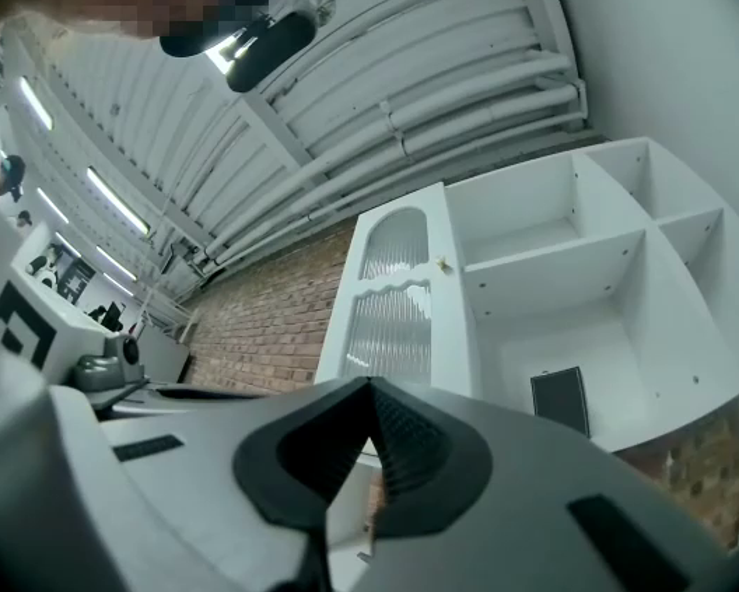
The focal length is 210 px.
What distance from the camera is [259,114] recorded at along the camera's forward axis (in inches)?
39.79

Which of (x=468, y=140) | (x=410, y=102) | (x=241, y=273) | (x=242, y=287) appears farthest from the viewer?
(x=241, y=273)

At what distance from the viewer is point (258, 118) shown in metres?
1.011

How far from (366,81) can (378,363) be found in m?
1.544

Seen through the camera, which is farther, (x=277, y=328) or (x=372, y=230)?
(x=277, y=328)

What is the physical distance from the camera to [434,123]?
2.880 ft

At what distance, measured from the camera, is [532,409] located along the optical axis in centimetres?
36.8

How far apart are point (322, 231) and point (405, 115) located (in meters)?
0.995

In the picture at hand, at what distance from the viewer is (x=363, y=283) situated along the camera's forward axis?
1.599 feet

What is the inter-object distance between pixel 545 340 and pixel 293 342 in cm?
100.7

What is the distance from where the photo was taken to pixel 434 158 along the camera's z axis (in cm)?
98.8

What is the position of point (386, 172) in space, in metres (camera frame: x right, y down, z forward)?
(0.102, -0.735, 1.137)

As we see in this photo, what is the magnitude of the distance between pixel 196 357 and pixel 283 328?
1310mm

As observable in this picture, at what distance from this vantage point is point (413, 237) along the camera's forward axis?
0.494 metres

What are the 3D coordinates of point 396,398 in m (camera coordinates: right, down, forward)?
(0.011, 0.044, 0.086)

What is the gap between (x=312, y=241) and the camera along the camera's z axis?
1.549 m

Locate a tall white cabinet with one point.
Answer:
(587,280)

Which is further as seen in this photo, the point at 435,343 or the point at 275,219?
the point at 275,219
